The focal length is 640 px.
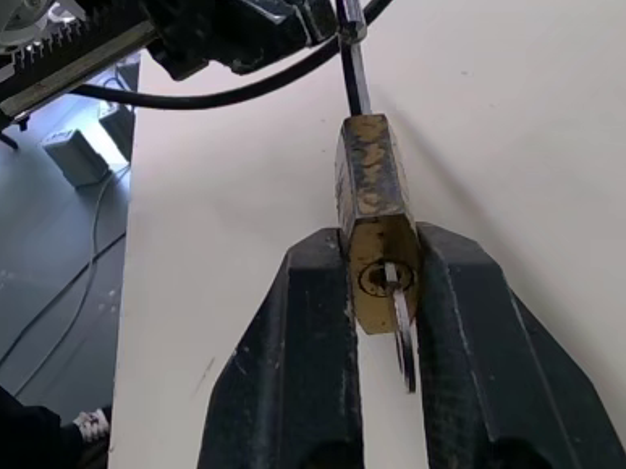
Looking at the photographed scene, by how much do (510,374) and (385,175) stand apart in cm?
3.9

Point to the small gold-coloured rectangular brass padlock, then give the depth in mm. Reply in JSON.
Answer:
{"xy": [376, 215], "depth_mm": 89}

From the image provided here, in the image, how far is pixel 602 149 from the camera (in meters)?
0.25

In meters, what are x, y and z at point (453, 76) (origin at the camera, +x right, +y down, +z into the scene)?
(0.072, -0.081, 0.319)

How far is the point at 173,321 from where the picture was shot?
0.903ft

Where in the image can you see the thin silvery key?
(400, 330)

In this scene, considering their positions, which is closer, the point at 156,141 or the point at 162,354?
the point at 162,354

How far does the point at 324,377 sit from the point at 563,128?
0.23 meters

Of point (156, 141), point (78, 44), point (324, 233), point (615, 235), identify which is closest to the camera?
point (324, 233)

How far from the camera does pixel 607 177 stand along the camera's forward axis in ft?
0.78

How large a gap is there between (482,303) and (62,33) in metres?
0.12

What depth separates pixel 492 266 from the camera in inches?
3.09

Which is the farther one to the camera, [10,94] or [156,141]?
[156,141]

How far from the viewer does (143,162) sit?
37.3 cm

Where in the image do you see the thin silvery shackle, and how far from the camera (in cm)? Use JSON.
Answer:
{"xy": [351, 44], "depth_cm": 11.5}

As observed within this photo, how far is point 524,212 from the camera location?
241mm

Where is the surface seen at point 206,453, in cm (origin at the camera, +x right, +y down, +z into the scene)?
(-1.0, 2.1, 6.4)

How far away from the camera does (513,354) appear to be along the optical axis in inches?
2.63

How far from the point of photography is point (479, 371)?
65 millimetres

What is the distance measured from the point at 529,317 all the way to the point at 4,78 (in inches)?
5.54
